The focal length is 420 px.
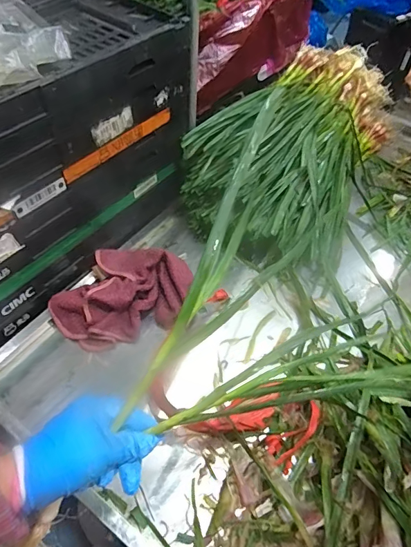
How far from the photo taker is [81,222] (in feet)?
2.147

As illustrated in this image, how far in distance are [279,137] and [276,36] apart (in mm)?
350

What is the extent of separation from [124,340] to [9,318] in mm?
176

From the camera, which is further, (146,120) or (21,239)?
(146,120)

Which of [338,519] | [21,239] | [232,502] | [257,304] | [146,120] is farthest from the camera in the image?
[257,304]

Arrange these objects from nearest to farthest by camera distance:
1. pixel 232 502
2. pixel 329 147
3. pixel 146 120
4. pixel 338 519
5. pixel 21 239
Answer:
1. pixel 338 519
2. pixel 232 502
3. pixel 21 239
4. pixel 146 120
5. pixel 329 147

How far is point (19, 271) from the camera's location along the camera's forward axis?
60.5cm

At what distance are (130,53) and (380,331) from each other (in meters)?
0.546

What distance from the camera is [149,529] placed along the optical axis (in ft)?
1.661

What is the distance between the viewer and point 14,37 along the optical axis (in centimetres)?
50.3

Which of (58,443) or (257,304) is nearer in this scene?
(58,443)

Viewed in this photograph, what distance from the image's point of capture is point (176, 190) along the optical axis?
2.650 ft

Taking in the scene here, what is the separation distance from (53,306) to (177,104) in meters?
0.374

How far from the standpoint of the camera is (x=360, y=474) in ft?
1.525

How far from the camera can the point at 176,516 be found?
516 mm

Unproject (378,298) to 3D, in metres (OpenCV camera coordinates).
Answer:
(0.293, 0.042, 0.712)

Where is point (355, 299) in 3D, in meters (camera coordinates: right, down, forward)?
(0.253, 0.044, 0.711)

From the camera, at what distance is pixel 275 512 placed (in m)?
0.503

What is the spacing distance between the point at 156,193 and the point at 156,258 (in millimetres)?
171

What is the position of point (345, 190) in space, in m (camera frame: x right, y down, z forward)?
(0.271, -0.160, 0.813)

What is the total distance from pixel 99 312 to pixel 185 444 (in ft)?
0.770

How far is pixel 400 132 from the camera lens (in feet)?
3.113
